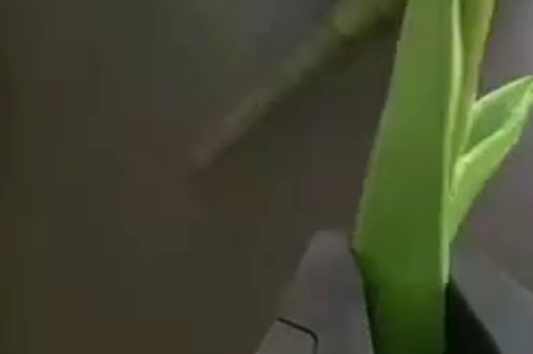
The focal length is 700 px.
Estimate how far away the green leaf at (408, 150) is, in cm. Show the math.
Physical span: about 1.1 cm
Endpoints: (374, 149), (452, 153)
Apparent span = sqrt((452 - 374)^2 + (153 - 149)^2) = 78 px
Distance = focal length * physical span / apparent span = 700 * 1.1 / 78 = 9.9 cm
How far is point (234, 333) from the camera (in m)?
0.316
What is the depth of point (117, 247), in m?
0.333
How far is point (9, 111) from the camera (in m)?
0.366
